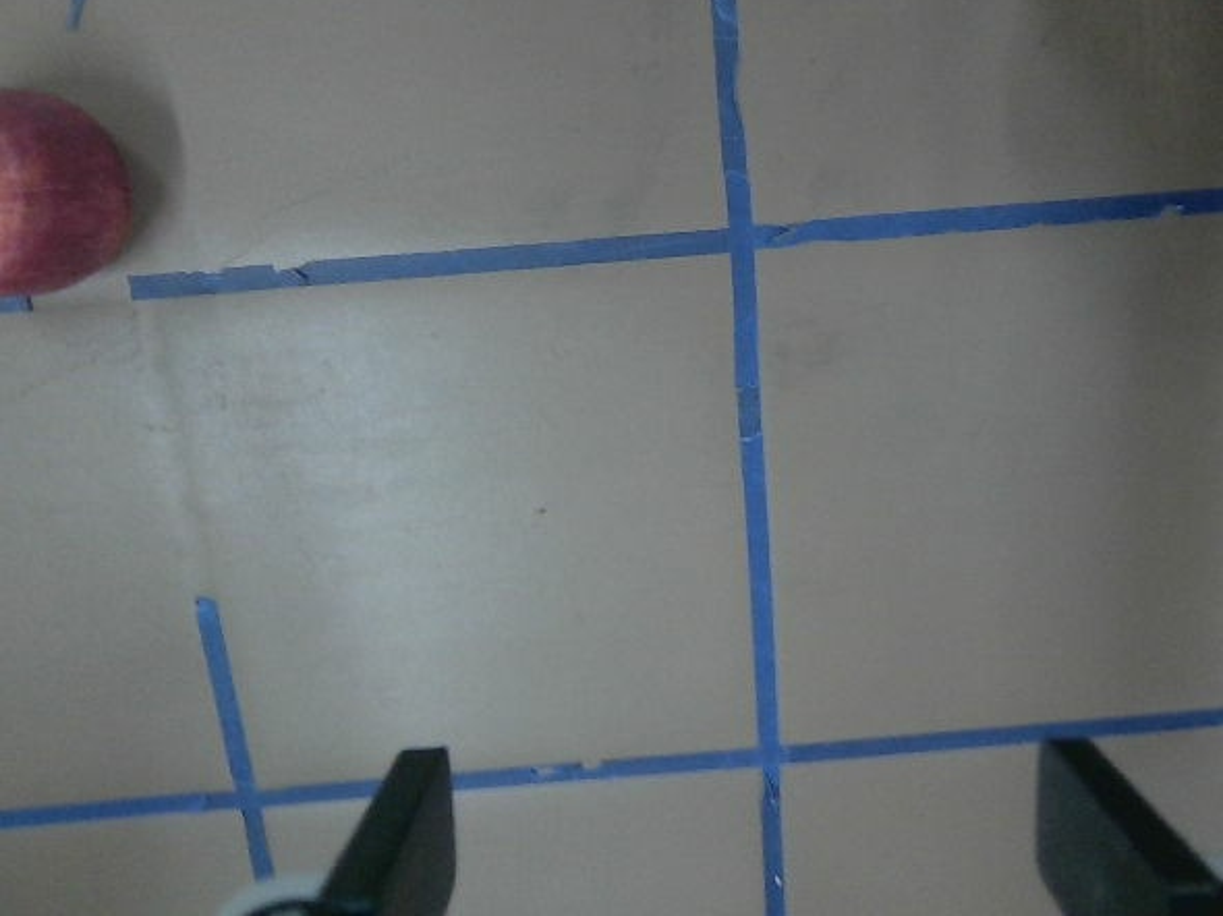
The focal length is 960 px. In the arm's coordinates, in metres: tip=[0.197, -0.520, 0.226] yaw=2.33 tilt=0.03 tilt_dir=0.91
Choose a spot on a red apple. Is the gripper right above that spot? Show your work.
Red apple: at (61, 189)
Where the gripper would land: (695, 481)
Error right in the image ≈ -0.219 m
Error up in the image ≈ 0.117 m
Image right, in the arm's axes = (cos(yaw), sin(yaw)) = (cos(2.33), sin(2.33)) = (-0.688, 0.725)
Image up, in the arm's axes = (-sin(yaw), cos(yaw)) = (-0.725, -0.688)
Move = error right × image right + error up × image up = -0.219 × (-0.688, 0.725) + 0.117 × (-0.725, -0.688) = (0.066, -0.239) m
Target = tip + move = (0.197, -0.520) + (0.066, -0.239) = (0.263, -0.759) m
Distance to move = √(0.066² + (-0.239)²) = 0.248 m
Lined up (within 0.02 m)? 0.248 ≥ 0.02, so no
